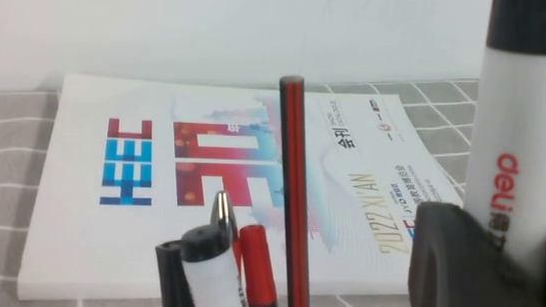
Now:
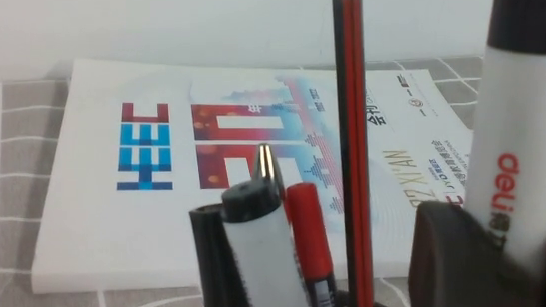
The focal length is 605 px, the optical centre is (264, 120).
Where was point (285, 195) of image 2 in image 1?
[238, 235]
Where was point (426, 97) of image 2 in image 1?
[394, 122]
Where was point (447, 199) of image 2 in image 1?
[404, 223]
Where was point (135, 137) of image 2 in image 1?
[119, 153]
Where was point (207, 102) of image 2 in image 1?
[189, 120]
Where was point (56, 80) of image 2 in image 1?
[47, 92]
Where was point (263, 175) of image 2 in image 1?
[220, 217]
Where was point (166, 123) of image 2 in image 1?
[149, 140]
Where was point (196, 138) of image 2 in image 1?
[176, 155]
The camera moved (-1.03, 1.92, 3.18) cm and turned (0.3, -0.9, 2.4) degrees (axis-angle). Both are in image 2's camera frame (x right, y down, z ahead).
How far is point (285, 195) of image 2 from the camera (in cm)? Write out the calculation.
Match in image 1: (238, 235)
Lens distortion: small
Corrected for the turn = (238, 235) rotated by (-0.3, 0.9, -2.4) degrees = (252, 239)
Disparity in y = 239 − 195 = 44 px
Pixels from centre = 239 − 120 = 119 px
Depth = (focal length × move down − pixels from centre × move ahead) / disparity = (605 × 1.92 − 119 × 3.18) / 44 = (1161.6 − 378.42) / 44 = 783.18 / 44 = 17.8 cm
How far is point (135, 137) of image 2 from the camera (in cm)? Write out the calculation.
Match in image 1: (119, 153)
Lens distortion: small
Corrected for the turn = (119, 153) rotated by (-0.3, 0.9, -2.4) degrees = (131, 162)
Disparity in y = 162 − 137 = 25 px
Pixels from centre = 162 − 120 = 42 px
Depth = (focal length × move down − pixels from centre × move ahead) / disparity = (605 × 1.92 − 42 × 3.18) / 25 = (1161.6 − 133.56) / 25 = 1028.04 / 25 = 41.1 cm
